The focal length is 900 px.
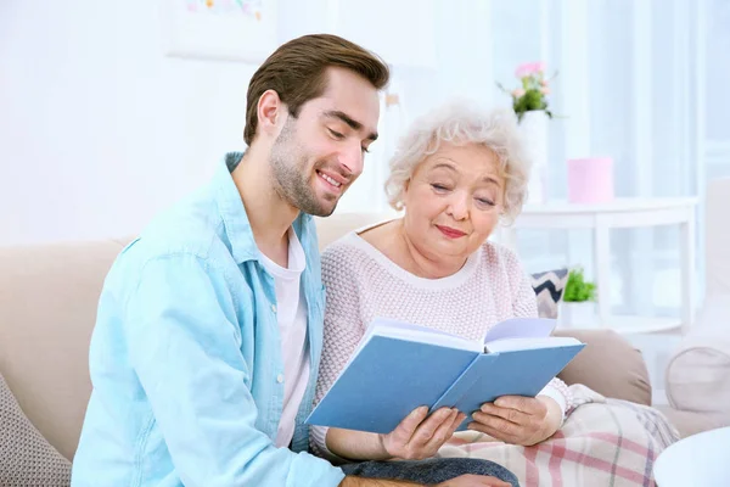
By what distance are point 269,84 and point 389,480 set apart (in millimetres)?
655

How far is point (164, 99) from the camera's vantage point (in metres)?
2.92

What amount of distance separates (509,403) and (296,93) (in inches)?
23.7

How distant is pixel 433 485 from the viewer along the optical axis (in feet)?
4.75

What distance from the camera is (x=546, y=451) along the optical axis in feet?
5.43

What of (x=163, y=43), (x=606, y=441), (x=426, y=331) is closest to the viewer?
(x=426, y=331)

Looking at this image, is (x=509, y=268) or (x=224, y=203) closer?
(x=224, y=203)

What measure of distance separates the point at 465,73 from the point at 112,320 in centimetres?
311

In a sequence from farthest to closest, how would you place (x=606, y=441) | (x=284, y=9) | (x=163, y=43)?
(x=284, y=9) → (x=163, y=43) → (x=606, y=441)

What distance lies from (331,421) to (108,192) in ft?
5.25

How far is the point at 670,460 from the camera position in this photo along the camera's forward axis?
1211mm

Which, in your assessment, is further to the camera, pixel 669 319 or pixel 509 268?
pixel 669 319

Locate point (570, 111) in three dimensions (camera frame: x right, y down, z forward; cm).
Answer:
(90, -58, 396)

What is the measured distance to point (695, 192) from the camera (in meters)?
3.84

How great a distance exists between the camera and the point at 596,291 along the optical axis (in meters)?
3.30

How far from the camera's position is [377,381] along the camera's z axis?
1.25 meters

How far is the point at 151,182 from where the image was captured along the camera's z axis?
113 inches

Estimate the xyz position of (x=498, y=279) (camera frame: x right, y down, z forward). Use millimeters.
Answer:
(280, 75, 1897)

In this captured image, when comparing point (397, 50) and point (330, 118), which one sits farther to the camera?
point (397, 50)

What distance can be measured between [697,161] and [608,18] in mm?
713

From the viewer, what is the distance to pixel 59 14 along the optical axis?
100 inches

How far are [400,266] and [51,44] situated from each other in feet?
4.35

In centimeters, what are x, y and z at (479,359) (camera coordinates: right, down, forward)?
(15, 16, 122)
